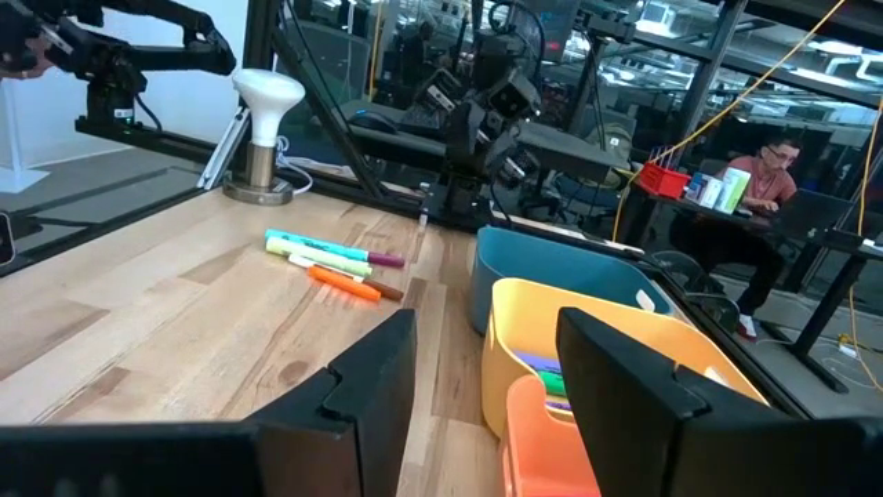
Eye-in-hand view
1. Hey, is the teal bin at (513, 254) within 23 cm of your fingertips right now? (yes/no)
No
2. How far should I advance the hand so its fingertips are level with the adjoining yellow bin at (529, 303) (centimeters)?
Around 27 cm forward.
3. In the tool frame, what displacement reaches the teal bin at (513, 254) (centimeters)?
It's 7 cm right, 13 cm down and 38 cm forward in the gripper's frame.
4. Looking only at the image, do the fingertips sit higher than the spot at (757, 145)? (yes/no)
No.
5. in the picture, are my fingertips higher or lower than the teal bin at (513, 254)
In the picture, the fingertips appear lower than the teal bin at (513, 254).
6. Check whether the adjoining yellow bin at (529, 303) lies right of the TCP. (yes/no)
Yes
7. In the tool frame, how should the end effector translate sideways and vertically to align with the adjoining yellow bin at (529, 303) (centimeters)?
You'd move 7 cm right and 13 cm down.
